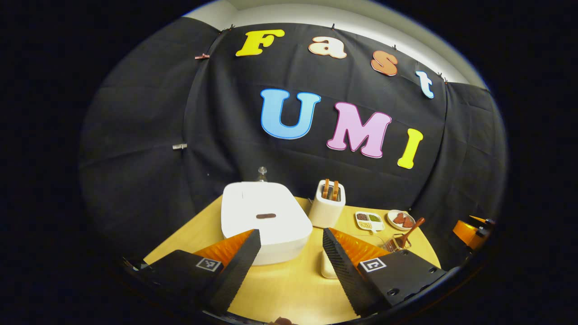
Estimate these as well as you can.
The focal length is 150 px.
> What is the Euclidean distance between the spot at (x=329, y=72) and the spot at (x=212, y=151)?
1) 169.5 cm 2) 86.9 cm 3) 44.6 cm
2
> Need depth of the spot at (x=244, y=178) from the camera.
1) 138.2 cm 2) 230.7 cm 3) 385.1 cm 4) 82.8 cm
4
> The spot at (x=316, y=71) and the spot at (x=379, y=167): how much farther off is the second one?
1) 6.3 cm 2) 11.4 cm
2
